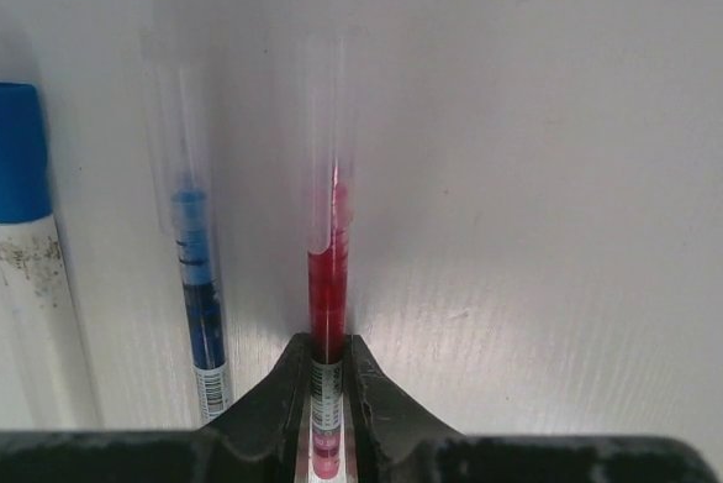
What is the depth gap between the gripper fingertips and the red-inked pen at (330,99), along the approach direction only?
around 1.1 in
